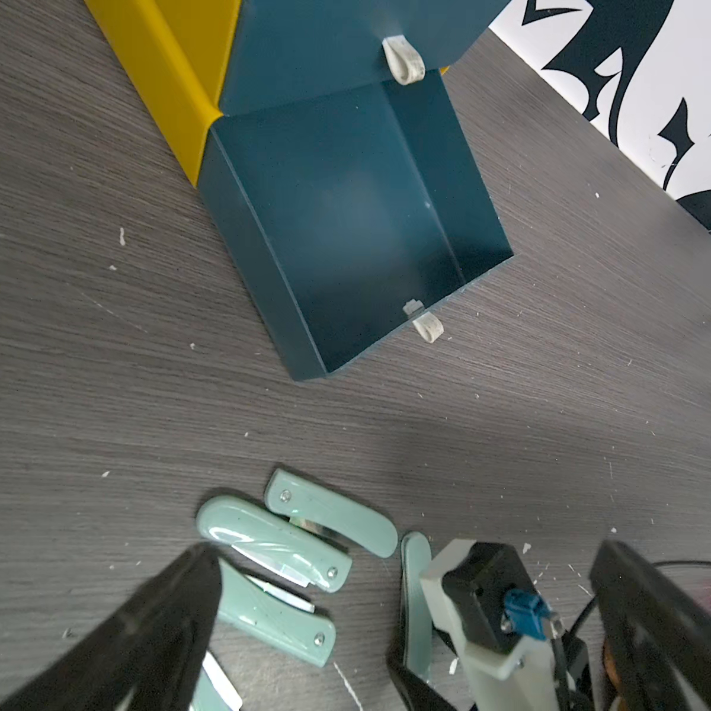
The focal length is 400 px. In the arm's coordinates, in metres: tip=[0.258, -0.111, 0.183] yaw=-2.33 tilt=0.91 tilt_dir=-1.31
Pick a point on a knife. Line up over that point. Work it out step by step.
Knife: pixel (233, 522)
Spot straight below the gripper: (240, 506)
Offset right in the picture ≈ -0.004 m
Offset up in the picture ≈ -0.008 m
Picture right, in the arm's axes = (cos(yaw), sin(yaw)) = (cos(-2.33), sin(-2.33)) = (-0.688, -0.725)
Picture up, in the arm's axes = (-sin(yaw), cos(yaw)) = (0.725, -0.688)
Move = offset right × picture right + offset up × picture up = -0.004 × (-0.688, -0.725) + (-0.008) × (0.725, -0.688) = (-0.003, 0.008) m
New position = tip + move = (0.258, -0.111) + (-0.003, 0.008) = (0.255, -0.103) m
Length of the move = √((-0.003)² + 0.008²) = 0.009 m
Lined up already (within 0.02 m)? 0.009 < 0.02, so yes
